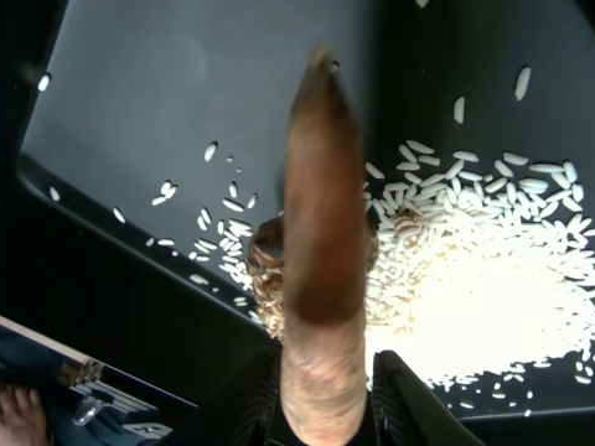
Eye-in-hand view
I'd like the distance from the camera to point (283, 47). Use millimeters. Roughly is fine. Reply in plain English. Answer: The distance between the camera and point (283, 47) comes out to 87 mm.
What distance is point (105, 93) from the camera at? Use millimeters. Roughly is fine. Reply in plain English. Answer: The estimated depth of point (105, 93) from the camera is 111 mm.
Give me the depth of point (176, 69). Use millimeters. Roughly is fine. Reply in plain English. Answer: Along the camera's viewing axis, point (176, 69) is 99 mm out.
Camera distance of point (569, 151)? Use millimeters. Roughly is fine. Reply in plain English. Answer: The distance from the camera to point (569, 151) is 87 mm.
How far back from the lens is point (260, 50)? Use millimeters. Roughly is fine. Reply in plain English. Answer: Measured from the camera, point (260, 50) is 89 mm away.
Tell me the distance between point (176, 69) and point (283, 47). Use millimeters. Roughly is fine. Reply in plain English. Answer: The distance of point (176, 69) from point (283, 47) is about 29 mm.
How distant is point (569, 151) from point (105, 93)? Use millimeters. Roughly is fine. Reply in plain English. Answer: In the real scene, point (105, 93) and point (569, 151) are separated by 117 mm, point to point.
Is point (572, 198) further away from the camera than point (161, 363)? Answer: No
